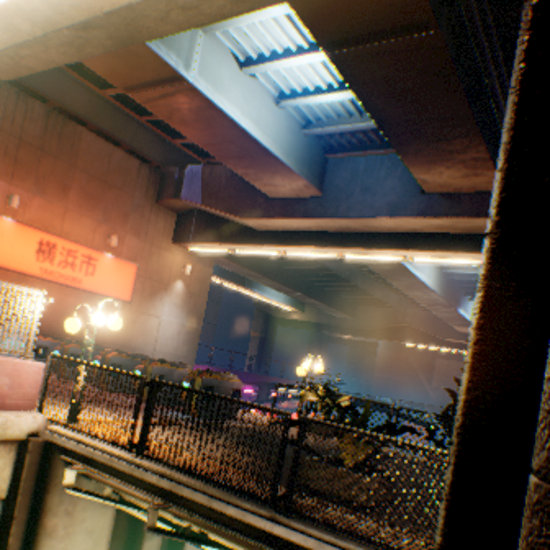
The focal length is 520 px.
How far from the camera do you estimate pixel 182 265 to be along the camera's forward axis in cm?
2389

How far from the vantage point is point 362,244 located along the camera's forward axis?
18720 mm

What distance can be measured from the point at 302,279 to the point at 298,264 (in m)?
3.34

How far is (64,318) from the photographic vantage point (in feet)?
60.3

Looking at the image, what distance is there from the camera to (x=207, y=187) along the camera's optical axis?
68.7ft

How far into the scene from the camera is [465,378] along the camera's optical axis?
9.15 ft

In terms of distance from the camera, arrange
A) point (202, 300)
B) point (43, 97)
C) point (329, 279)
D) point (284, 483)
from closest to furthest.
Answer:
point (284, 483)
point (43, 97)
point (202, 300)
point (329, 279)

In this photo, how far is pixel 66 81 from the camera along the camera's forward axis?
1819 cm

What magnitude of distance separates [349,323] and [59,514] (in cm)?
4419

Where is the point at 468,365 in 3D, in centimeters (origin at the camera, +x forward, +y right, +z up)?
(280, 98, -48)

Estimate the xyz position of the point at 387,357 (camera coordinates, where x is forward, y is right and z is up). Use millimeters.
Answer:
(58967, 12057, -9360)

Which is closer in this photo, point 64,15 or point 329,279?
point 64,15

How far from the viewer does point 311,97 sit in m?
14.7

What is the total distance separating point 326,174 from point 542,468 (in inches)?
666

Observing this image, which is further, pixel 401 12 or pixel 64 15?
pixel 401 12

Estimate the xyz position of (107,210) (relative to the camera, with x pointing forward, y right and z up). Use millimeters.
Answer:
(19917, -6537, 2445)

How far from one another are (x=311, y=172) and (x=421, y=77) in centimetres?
693

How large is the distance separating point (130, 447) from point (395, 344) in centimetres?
5392

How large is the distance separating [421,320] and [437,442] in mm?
35531

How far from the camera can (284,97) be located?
1533 cm

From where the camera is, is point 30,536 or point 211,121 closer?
point 30,536

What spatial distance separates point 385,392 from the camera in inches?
2288

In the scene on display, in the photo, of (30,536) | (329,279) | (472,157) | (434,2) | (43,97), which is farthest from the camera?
(329,279)
